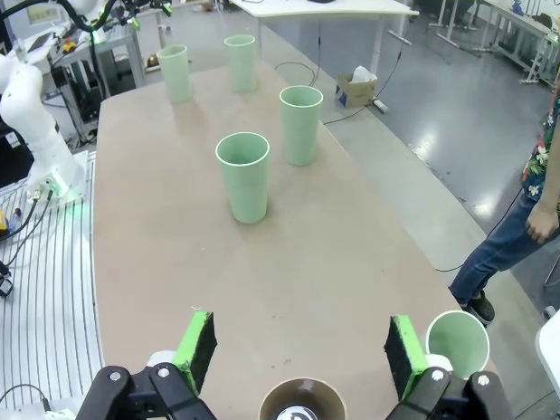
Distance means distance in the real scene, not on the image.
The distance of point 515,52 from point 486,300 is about 175.7 in.
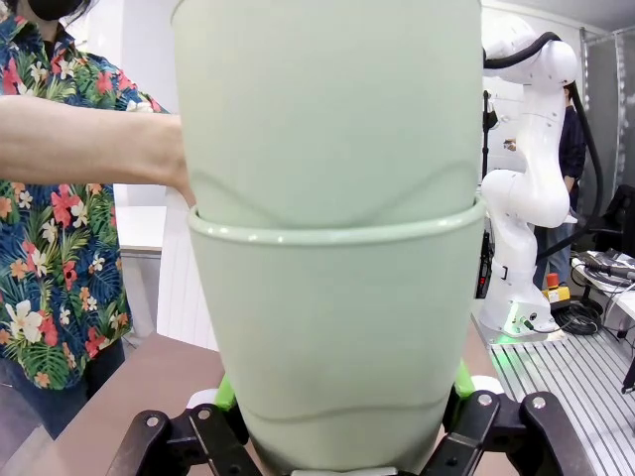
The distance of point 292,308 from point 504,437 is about 2.9 in.
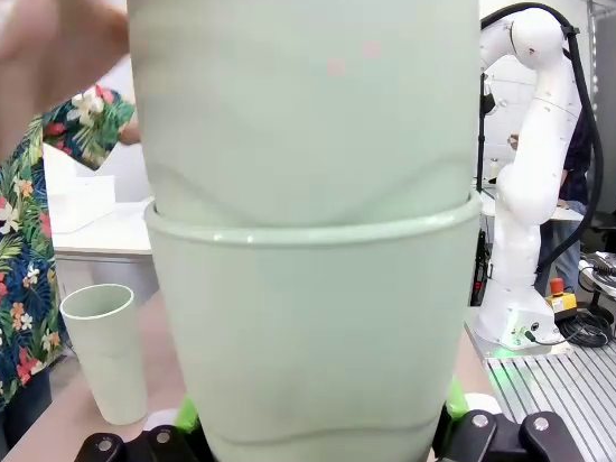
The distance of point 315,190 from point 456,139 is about 1.1 in.
